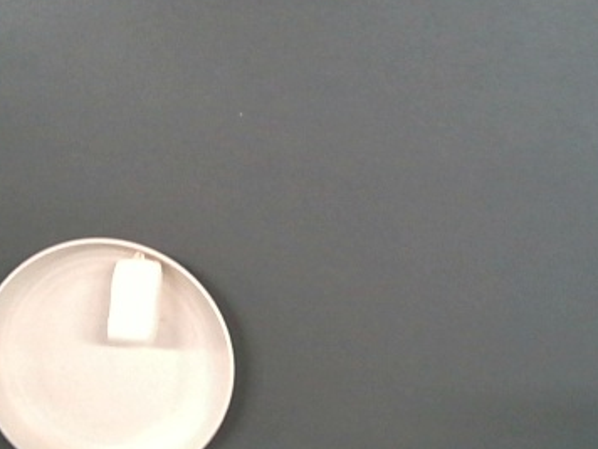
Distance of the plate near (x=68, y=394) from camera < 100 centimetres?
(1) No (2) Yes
2
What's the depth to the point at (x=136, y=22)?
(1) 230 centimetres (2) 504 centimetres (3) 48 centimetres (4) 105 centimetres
3
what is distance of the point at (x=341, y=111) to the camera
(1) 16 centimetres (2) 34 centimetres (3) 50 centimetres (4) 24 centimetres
3
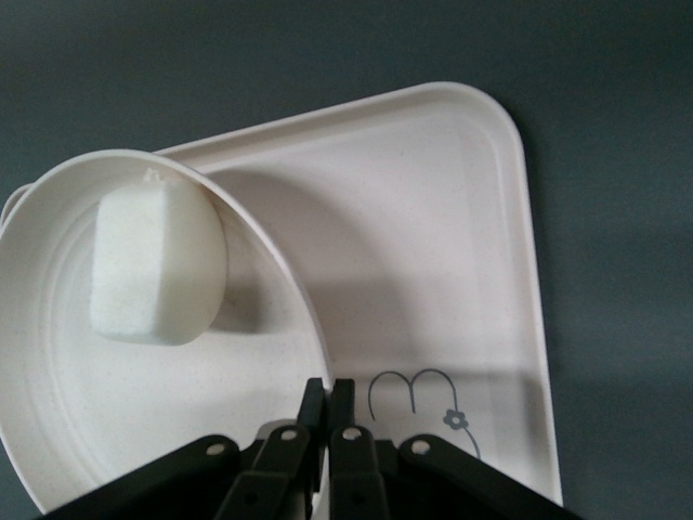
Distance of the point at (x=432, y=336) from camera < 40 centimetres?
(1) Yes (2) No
1
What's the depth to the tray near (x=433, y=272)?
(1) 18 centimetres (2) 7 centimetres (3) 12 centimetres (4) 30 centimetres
1
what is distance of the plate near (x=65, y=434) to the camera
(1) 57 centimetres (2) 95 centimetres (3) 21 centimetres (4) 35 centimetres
3
